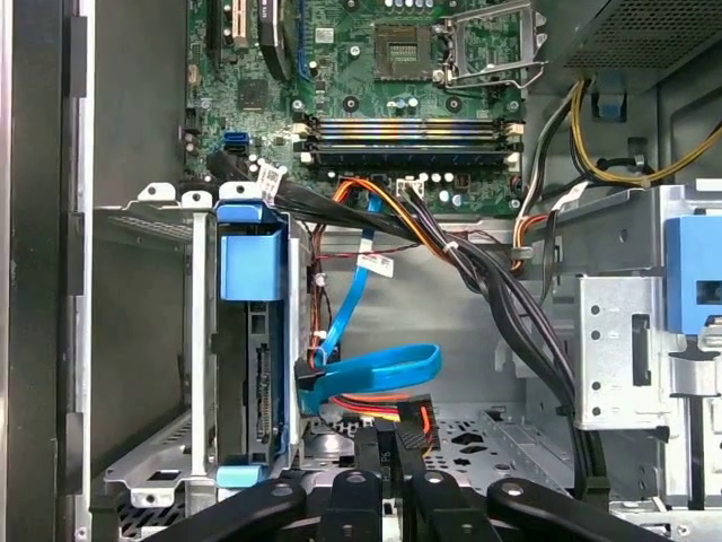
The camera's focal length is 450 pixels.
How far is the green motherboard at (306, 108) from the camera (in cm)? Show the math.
Physical size ≈ 24.1 cm
Endpoints: (187, 108), (522, 108)
Apparent size = 522 − 187 = 335 px
Depth = focal length × physical size ÷ apparent size = 450 × 24.1 ÷ 335 = 32.4 cm
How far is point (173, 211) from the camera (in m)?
0.194
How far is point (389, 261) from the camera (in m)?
0.285
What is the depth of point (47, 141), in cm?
16.5
